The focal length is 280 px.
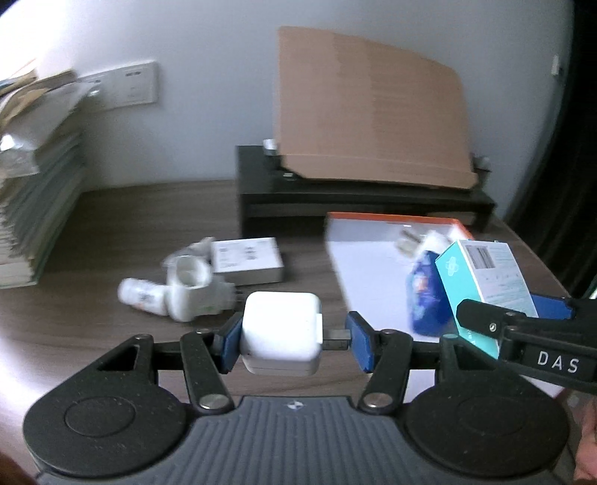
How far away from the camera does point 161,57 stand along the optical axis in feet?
1.17

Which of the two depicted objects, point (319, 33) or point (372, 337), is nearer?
point (372, 337)

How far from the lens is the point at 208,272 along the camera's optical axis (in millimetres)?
266

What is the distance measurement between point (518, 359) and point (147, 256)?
40.1cm

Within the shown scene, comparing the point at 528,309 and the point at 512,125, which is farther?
the point at 512,125

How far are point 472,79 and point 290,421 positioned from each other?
762mm

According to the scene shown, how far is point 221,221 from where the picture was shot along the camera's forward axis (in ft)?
1.39

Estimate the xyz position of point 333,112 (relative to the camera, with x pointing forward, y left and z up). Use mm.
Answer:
(383, -55, 219)

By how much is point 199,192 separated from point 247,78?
232mm

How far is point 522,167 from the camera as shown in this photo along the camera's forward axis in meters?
0.69

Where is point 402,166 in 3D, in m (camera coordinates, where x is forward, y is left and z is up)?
(0.405, -0.166, 0.141)

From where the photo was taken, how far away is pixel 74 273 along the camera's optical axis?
0.30m

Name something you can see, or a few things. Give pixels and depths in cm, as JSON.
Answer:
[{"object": "flat white box", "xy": [246, 259], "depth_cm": 32.4}, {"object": "wooden desk", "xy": [123, 224], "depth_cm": 39.1}, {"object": "white charger block", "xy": [280, 332], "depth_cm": 13.1}]

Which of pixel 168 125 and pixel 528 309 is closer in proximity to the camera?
pixel 528 309

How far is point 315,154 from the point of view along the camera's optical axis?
0.38m

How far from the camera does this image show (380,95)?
397mm

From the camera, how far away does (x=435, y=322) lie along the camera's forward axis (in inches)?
10.78

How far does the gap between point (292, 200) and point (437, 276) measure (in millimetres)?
205
